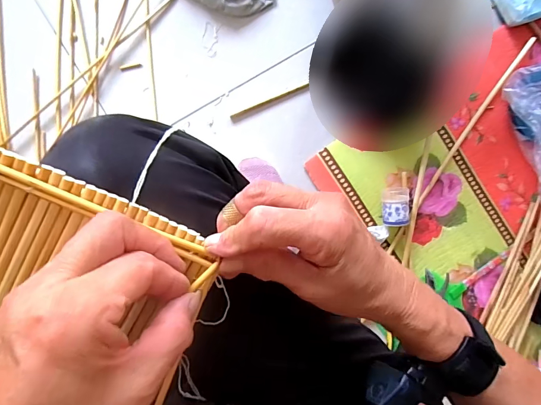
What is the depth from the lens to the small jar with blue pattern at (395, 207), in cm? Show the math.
Opposite edges: (396, 186), (396, 227)
Real size across the line of sight ≈ 7.6 cm
Size in pixels = 227 - 186 = 41 px
Focal length ≈ 360 px
Distance = focal length * real size / size in pixels = 360 * 7.6 / 41 = 66.7 cm
